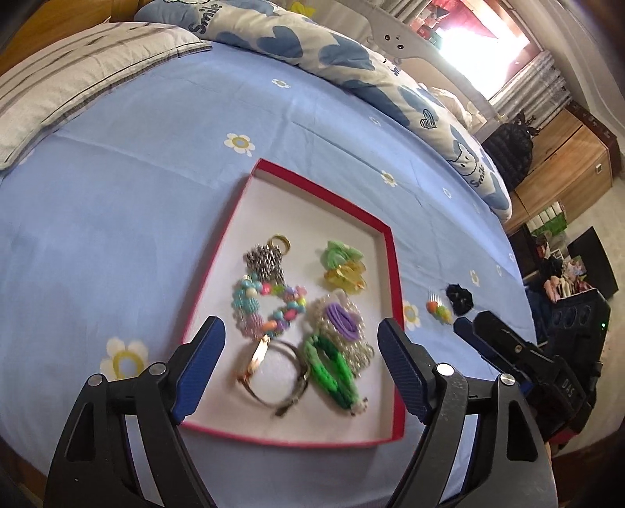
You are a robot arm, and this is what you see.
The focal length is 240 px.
closest to cam between the point at (313, 193) and the point at (304, 344)? Return JSON. Answer: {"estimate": "point at (304, 344)"}
how far is it the point at (304, 344) to the point at (245, 117)
In millimetres, please. A rough figure will do. Return JSON. Answer: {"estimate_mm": 358}
Range to the point at (245, 117), in millimetres? A rough figure will do. Return JSON. Answer: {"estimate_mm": 350}
Which of the point at (325, 293) and the point at (446, 312) is the camera farther from? Return JSON. Answer: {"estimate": "point at (446, 312)"}
